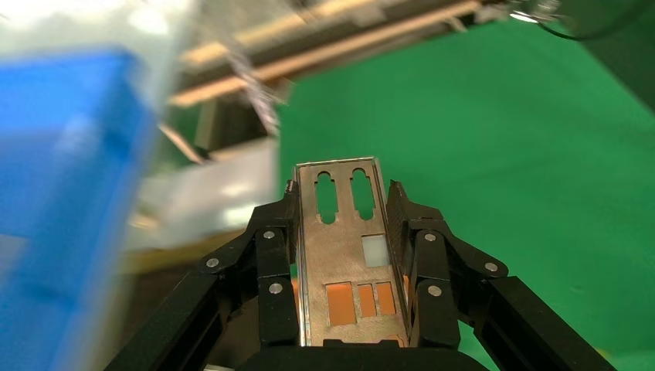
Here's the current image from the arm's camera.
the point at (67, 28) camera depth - 43.6 centimeters
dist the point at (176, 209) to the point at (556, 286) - 73.0 centimeters
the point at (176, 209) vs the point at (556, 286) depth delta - 39.2 centimeters
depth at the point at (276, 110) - 70.2 centimeters
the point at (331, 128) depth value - 62.9 centimeters
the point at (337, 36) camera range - 89.5 centimeters
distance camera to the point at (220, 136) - 129.7 centimeters
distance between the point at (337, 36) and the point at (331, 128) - 39.7 centimeters
